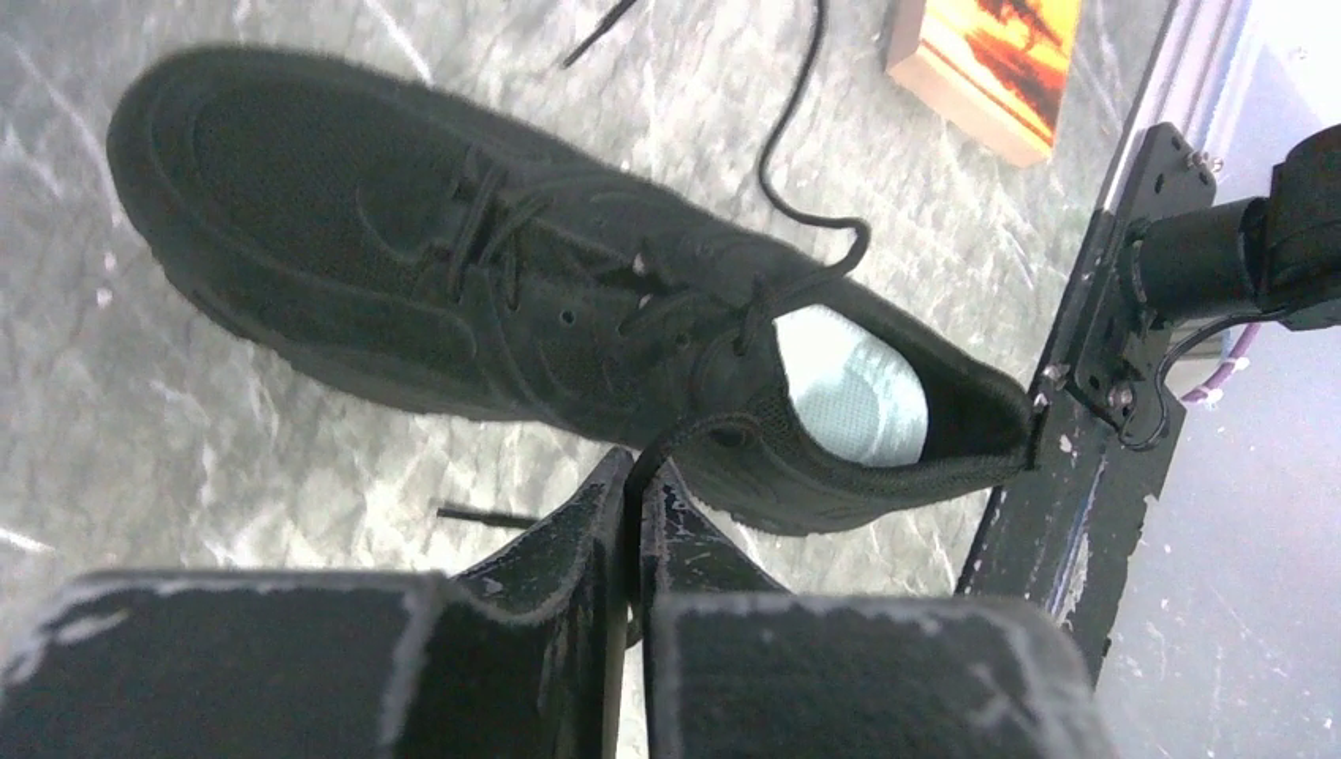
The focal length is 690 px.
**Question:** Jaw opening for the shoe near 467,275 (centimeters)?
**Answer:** Around 8.0 centimeters, I'd say.

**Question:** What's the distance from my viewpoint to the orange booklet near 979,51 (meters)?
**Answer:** Roughly 0.342 meters.

